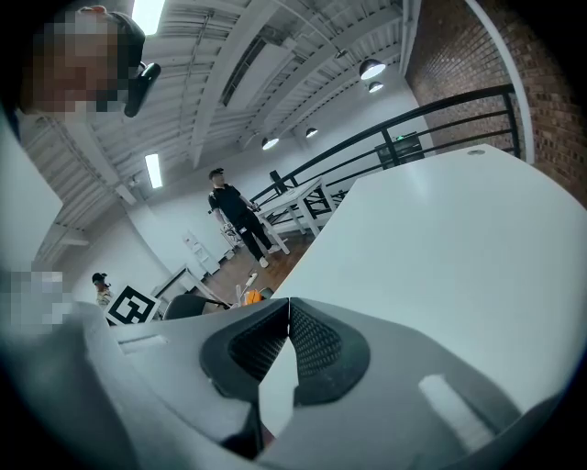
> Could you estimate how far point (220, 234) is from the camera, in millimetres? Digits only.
3455
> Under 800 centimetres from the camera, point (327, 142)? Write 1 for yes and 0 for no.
1
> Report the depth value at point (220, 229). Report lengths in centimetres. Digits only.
345.7
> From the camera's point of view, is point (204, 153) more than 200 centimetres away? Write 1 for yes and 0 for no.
1
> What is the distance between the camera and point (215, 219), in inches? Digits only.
132.6
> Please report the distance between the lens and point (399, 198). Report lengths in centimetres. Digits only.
28.8
